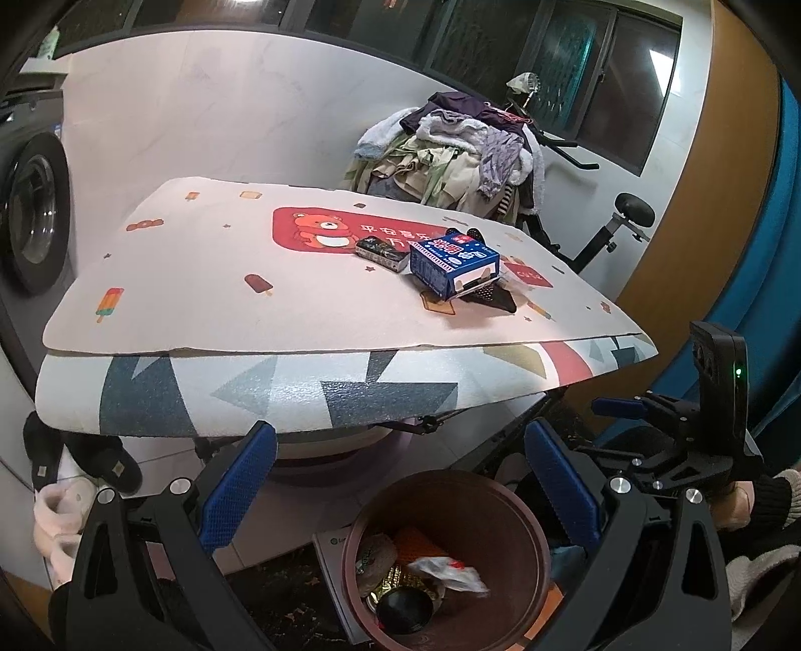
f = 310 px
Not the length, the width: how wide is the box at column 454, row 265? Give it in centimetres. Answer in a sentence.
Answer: To grasp the box at column 454, row 265, the gripper must open about 10.5 cm.
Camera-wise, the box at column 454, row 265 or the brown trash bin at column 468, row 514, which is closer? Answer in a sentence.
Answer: Of the box at column 454, row 265 and the brown trash bin at column 468, row 514, the one in front from the camera's view is the box.
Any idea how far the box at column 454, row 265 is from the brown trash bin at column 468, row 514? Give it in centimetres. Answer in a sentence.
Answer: The actual distance between the box at column 454, row 265 and the brown trash bin at column 468, row 514 is close to 35.0 cm.
